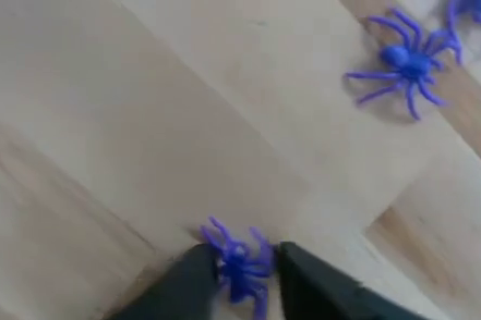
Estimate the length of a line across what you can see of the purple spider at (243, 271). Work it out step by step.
Physical span ≈ 1.5 cm
Edge pixels: (219, 281), (272, 260)
Span in the image = sqrt((272 - 219)^2 + (281 - 260)^2) = 57 px
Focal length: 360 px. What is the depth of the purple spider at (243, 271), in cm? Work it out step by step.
Depth = focal length * physical span / span in the image = 360 * 1.5 / 57 = 9.5 cm
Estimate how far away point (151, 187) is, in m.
0.086
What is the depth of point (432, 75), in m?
0.090
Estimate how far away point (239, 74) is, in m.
0.084
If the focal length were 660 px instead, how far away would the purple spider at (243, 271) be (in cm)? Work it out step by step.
Depth = focal length * physical span / span in the image = 660 * 1.5 / 57 = 17.4 cm
